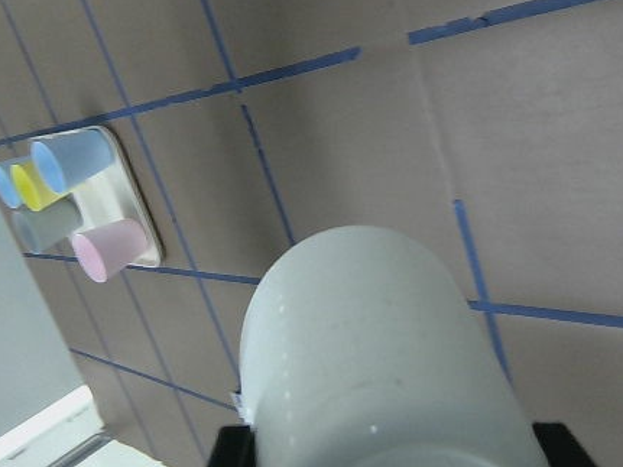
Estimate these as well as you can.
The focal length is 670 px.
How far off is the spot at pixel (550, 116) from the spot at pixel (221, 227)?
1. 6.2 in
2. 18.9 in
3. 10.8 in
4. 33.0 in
2
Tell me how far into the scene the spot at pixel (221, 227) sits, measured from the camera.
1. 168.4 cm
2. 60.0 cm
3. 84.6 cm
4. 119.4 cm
3
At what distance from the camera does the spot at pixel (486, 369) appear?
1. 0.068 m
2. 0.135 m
2
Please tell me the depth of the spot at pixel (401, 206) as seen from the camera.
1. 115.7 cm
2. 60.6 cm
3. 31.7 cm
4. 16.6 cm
2
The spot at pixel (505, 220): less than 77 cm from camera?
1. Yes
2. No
1
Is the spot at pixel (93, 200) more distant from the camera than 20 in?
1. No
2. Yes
2
